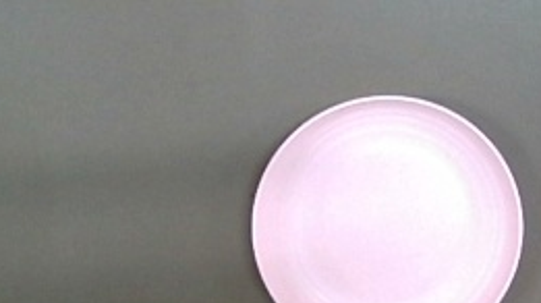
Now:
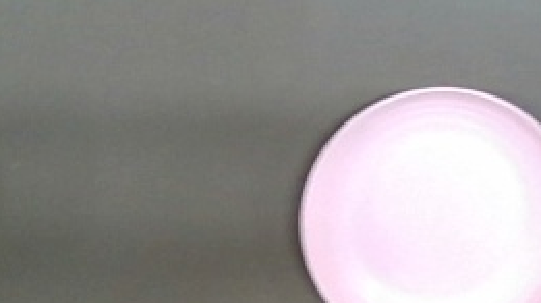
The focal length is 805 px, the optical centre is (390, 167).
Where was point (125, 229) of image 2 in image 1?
[86, 259]
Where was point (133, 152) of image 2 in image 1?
[88, 184]
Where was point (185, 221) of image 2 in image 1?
[143, 246]
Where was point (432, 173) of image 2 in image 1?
[375, 180]
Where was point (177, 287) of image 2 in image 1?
out of view
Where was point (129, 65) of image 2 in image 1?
[77, 100]
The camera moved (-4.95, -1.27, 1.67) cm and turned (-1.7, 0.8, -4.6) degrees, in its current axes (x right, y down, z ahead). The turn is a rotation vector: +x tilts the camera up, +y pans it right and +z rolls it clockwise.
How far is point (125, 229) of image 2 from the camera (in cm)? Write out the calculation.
Match in image 1: (86, 259)
Lens distortion: small
With the camera's turn undone = (86, 259) rotated by (1.7, -0.8, 4.6) degrees = (68, 210)
Disparity in x = 68 - 125 = -57 px
Pixels from centre = 68 - 390 = -322 px
Depth = (focal length · move right - pixels from centre · move ahead) / disparity = (805 · (-4.95) - (-322) · 1.67) / (-57) = (-3984.75 - (-537.74)) / (-57) = -3447.01 / (-57) = 60.5 cm
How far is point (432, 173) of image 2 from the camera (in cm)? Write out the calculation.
Match in image 1: (375, 180)
Lens distortion: small
With the camera's turn undone = (375, 180) rotated by (1.7, -0.8, 4.6) degrees = (364, 154)
Disparity in x = 364 - 432 = -68 px
Pixels from centre = 364 - 390 = -26 px
Depth = (focal length · move right - pixels from centre · move ahead) / disparity = (805 · (-4.95) - (-26) · 1.67) / (-68) = (-3984.75 - (-43.42)) / (-68) = -3941.33 / (-68) = 58.0 cm
